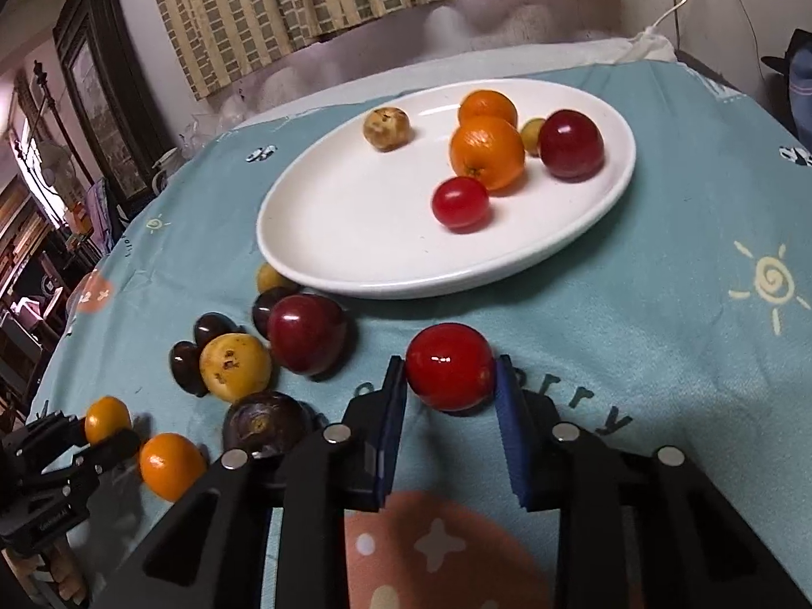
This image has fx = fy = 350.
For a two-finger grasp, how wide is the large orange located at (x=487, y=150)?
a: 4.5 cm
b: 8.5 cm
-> a
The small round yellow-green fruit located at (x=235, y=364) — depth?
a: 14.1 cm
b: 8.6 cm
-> a
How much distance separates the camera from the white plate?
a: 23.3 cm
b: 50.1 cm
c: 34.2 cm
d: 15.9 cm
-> a
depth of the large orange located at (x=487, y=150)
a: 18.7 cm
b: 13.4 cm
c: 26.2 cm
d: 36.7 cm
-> a
